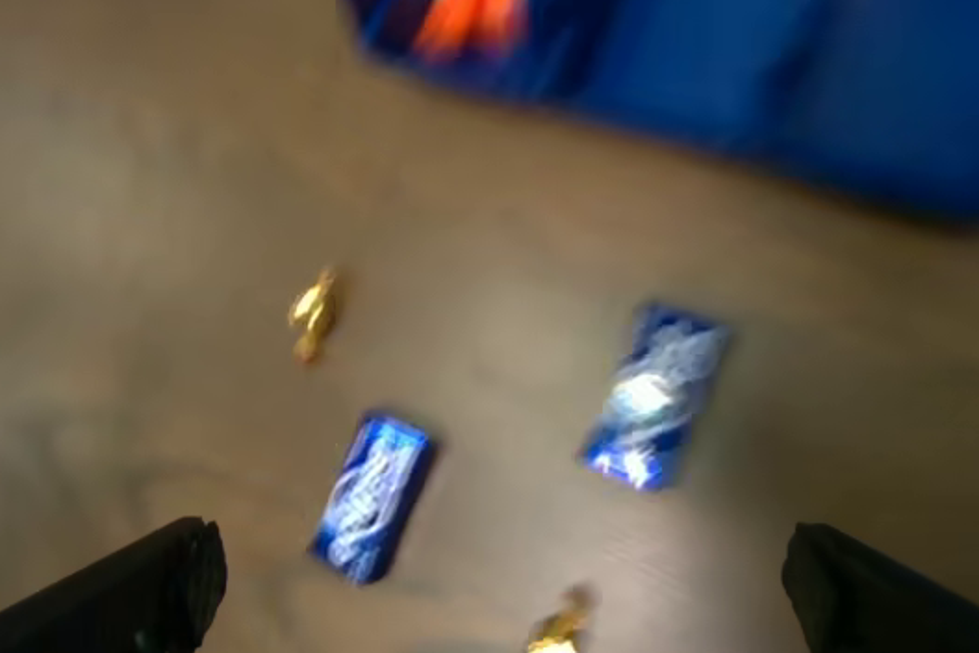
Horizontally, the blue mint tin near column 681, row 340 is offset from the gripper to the right.
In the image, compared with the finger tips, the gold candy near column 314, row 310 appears higher.
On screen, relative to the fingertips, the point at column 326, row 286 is higher.
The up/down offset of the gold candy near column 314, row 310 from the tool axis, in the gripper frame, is 72 mm down.
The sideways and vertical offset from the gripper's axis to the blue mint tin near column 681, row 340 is 70 mm to the right and 51 mm down.
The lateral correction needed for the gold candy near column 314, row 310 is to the left.
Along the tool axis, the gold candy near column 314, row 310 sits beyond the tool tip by 228 mm.
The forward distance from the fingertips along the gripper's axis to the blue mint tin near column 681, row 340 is 158 mm.
